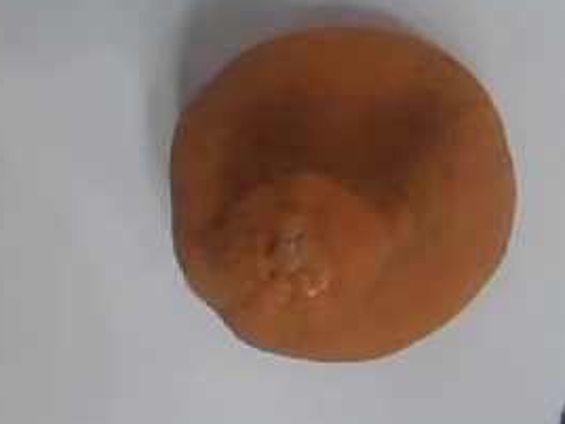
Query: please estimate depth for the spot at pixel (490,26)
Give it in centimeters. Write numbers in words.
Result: Twenty-eight centimetres
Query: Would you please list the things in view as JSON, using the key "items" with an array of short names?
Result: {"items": ["round orange-brown object", "pale grey surface", "dark patch at the edge"]}
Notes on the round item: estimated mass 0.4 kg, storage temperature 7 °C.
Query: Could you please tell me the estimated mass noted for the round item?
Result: The estimated mass noted for the round item is 0.4 kg.
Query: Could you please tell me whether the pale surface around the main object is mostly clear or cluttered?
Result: Mostly clear.
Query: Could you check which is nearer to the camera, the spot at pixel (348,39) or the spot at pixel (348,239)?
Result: The spot at pixel (348,239)
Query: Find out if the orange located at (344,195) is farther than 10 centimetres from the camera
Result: Yes
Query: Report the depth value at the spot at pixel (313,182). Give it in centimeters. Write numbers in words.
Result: Twenty-three centimetres
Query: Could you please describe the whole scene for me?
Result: A single rounded, orange-brown object with a wrinkled, raised knob rests on a plain, pale grey surface. The image is a little blurry, and a small dark patch shows at the lower right edge.
